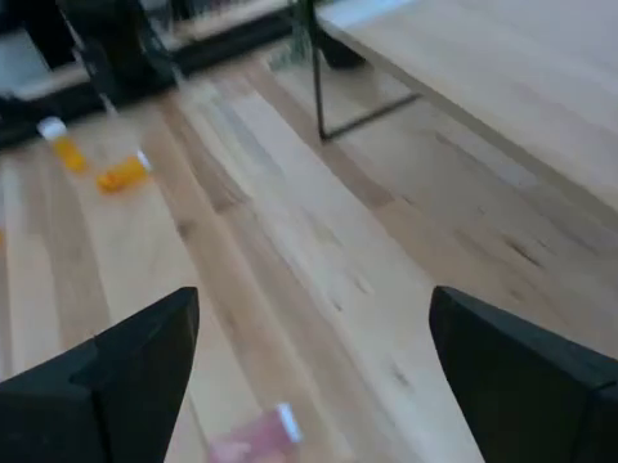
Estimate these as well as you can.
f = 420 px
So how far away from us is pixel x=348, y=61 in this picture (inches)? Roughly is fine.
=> 23 inches
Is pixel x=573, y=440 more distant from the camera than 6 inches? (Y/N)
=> N
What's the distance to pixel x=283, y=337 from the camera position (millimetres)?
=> 339 millimetres
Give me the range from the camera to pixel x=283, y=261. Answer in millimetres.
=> 388 millimetres
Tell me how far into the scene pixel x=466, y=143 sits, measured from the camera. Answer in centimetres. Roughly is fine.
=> 47 centimetres
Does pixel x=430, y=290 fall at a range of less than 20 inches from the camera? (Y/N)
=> Y
